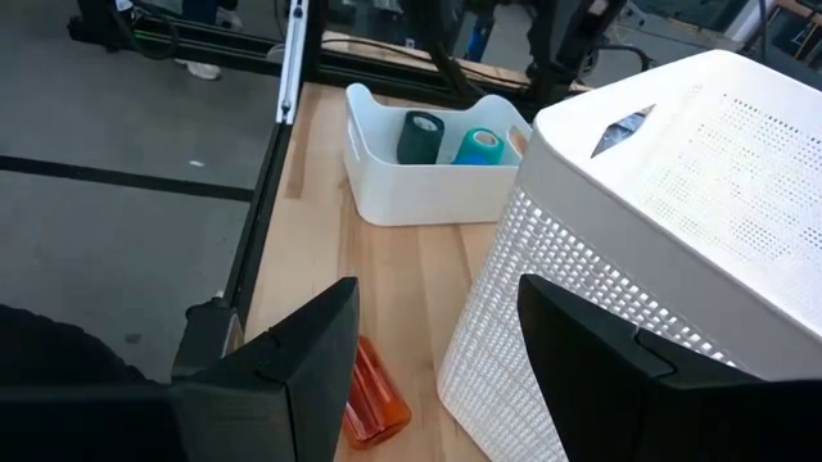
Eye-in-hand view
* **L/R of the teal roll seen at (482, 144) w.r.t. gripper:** right
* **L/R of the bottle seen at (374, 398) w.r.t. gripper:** left
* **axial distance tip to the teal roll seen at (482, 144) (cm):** 35
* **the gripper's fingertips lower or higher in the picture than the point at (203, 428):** higher
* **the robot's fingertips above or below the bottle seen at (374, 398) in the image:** above
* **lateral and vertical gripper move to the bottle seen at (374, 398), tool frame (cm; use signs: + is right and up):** (-3, -14)
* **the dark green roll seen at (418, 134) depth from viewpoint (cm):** 45
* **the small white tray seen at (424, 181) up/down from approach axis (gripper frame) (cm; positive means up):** -3
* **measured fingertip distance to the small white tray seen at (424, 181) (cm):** 27
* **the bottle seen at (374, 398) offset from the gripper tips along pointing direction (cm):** 11
